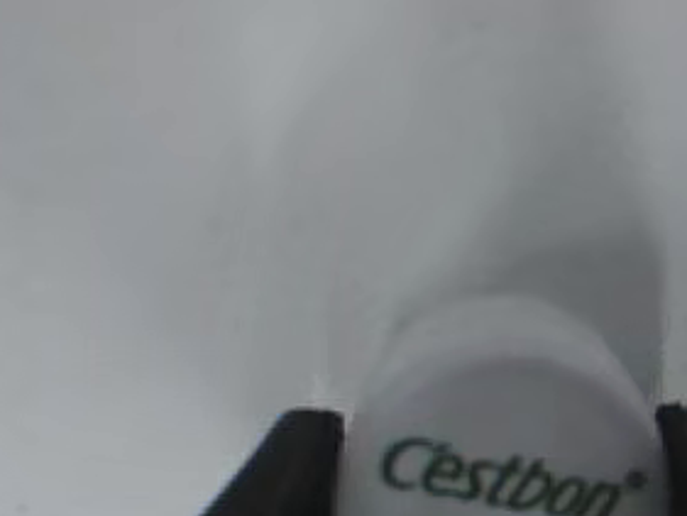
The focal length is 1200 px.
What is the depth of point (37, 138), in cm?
11.2
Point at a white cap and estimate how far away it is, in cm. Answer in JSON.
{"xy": [504, 512], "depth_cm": 10.4}
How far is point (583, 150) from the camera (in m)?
0.112
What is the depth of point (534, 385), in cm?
10.3
